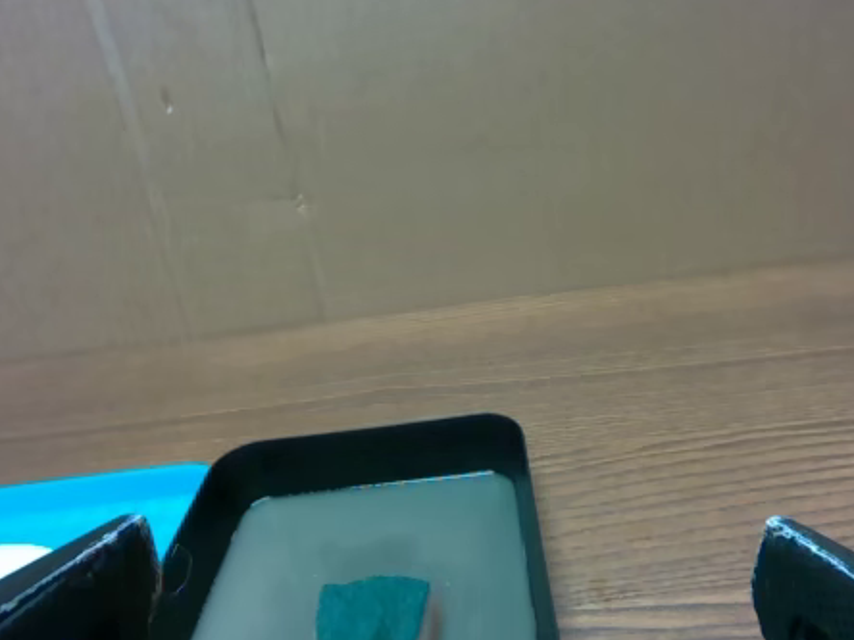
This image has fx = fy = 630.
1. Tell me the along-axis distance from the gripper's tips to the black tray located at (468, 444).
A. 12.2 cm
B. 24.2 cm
B. 24.2 cm
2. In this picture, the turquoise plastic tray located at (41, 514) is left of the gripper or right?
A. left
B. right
A. left
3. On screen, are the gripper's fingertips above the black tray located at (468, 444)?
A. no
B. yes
A. no
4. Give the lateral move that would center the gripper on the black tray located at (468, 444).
0.8 cm right.
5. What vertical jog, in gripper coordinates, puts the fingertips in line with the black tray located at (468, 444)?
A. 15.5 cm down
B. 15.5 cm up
A. 15.5 cm down
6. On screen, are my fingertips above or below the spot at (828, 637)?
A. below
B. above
B. above
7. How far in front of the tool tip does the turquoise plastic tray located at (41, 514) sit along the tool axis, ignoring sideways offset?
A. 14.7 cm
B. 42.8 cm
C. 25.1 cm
C. 25.1 cm
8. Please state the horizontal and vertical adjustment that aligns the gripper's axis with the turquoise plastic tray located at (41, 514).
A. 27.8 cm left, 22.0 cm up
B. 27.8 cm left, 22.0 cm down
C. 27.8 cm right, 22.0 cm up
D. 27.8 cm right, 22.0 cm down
B. 27.8 cm left, 22.0 cm down
